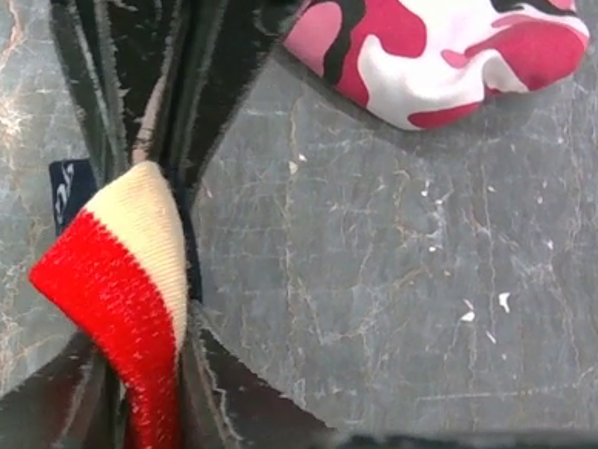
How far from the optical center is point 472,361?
1.287 feet

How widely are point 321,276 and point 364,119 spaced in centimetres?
9.3

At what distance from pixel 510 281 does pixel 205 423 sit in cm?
35.0

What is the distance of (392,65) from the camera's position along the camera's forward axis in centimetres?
35.8

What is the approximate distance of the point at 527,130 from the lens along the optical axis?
0.430 metres

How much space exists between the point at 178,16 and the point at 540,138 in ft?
1.133

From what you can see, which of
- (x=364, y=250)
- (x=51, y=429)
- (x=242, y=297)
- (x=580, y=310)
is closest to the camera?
(x=51, y=429)

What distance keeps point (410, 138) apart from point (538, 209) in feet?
0.292

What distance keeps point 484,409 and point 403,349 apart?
0.058 m

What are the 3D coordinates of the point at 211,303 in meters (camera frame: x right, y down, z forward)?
(-0.045, 0.040, 0.339)

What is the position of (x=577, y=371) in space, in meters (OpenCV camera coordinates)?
(0.154, 0.084, 0.418)

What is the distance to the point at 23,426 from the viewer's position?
2.92 inches

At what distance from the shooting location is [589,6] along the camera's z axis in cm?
46.3

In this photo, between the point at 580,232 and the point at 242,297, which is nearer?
the point at 242,297

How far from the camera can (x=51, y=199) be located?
31.2 centimetres

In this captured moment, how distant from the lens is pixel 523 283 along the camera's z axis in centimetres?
41.3

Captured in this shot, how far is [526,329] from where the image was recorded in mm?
409

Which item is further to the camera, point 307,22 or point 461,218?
point 461,218

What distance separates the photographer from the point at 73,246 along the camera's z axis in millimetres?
106

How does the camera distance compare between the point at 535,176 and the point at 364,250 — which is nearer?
the point at 364,250

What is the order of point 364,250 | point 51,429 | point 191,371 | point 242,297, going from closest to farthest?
point 51,429 < point 191,371 < point 242,297 < point 364,250

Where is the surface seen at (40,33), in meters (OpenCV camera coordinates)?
(-0.131, -0.099, 0.324)

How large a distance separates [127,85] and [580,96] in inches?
14.86
